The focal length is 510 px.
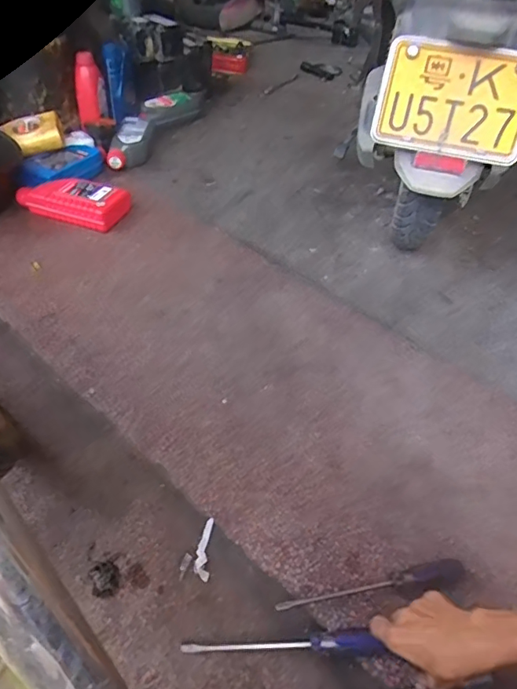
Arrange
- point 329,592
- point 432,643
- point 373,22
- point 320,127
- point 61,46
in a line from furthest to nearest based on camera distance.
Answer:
point 320,127
point 61,46
point 373,22
point 329,592
point 432,643

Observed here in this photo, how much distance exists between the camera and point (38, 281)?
3.180ft

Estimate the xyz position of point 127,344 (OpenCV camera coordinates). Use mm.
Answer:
(-230, -1, 892)

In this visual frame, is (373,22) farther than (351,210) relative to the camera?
No

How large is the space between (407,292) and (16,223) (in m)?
0.842

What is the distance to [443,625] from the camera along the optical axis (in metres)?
0.484

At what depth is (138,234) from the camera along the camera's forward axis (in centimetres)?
110.0

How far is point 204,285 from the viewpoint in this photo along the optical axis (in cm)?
100.6

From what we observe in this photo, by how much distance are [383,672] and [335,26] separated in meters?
2.293

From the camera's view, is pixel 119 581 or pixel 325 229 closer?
pixel 119 581

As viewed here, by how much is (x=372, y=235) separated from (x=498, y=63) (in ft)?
1.573

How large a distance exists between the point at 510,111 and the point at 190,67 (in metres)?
1.035

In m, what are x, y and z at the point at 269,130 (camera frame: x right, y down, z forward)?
(0.032, -0.643, 1.522)

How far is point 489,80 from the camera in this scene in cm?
75.3

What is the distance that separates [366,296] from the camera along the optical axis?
103.2 centimetres

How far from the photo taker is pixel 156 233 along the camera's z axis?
1106 millimetres

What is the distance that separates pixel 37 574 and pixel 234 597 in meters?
0.456

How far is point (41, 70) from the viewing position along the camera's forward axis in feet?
3.907

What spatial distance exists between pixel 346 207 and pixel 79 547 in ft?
3.175

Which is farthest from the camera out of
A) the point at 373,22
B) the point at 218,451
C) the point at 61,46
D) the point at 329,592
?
the point at 61,46

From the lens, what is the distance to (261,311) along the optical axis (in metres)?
0.961

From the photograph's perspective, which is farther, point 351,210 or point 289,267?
point 351,210

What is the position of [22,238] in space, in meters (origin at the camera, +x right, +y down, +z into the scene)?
(-0.492, -0.222, 1.057)
